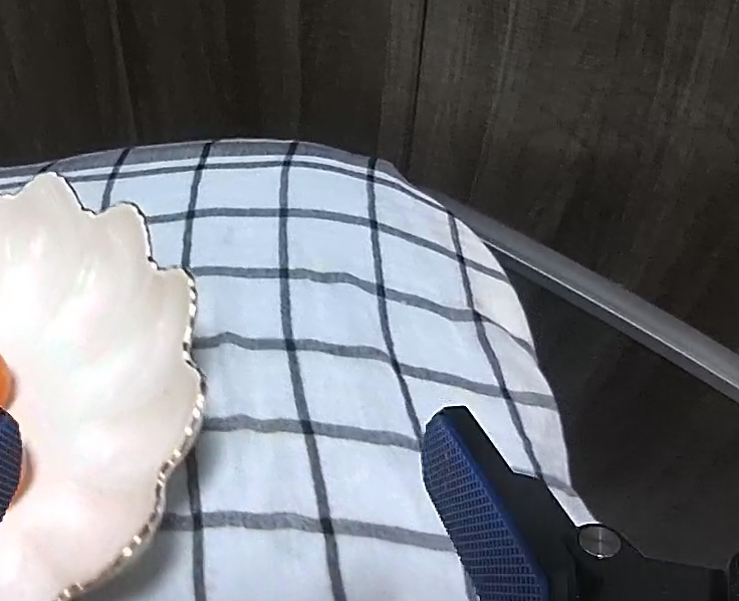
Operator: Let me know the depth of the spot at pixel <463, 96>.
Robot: 44.1 centimeters.
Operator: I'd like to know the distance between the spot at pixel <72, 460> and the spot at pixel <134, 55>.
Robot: 52.7 centimeters.
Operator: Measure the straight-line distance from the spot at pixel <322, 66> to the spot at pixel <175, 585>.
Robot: 41.2 centimeters.
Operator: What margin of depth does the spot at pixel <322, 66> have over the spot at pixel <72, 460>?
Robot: 22.8 centimeters.
